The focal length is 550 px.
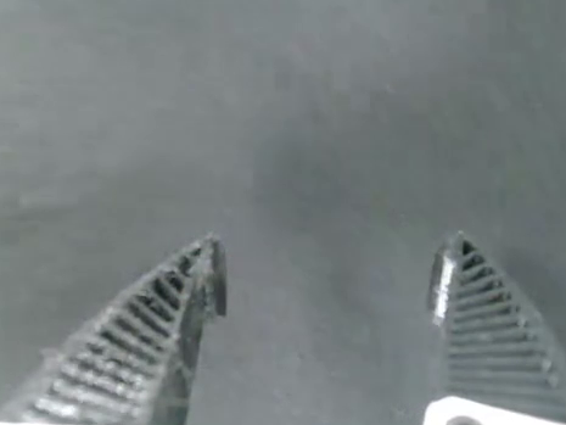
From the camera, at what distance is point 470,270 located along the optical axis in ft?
0.369

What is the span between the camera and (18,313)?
0.158 meters

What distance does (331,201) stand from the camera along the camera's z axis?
15.2cm

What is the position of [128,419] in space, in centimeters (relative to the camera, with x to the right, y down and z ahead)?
(-2.2, 2.9, 7.9)

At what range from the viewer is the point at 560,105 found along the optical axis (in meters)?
0.148

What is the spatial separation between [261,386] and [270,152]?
0.065m

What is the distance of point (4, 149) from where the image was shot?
15.5 centimetres

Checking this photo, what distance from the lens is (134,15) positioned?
0.151m

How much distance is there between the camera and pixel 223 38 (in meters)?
0.150

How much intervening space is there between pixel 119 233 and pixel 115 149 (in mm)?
24

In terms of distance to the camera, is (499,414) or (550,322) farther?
(550,322)

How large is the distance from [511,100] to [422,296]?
0.189ft

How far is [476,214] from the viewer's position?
0.151 meters

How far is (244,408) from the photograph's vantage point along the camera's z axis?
0.516 ft

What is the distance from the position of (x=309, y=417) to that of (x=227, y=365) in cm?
2.7

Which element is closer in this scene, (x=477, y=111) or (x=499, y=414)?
(x=499, y=414)

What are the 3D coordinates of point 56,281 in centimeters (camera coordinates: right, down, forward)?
(-6.4, 2.0, 15.7)

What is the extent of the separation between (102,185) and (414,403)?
10.5cm

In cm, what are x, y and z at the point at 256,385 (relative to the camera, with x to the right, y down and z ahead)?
(-0.8, 4.8, 15.7)

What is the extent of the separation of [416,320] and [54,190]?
107mm
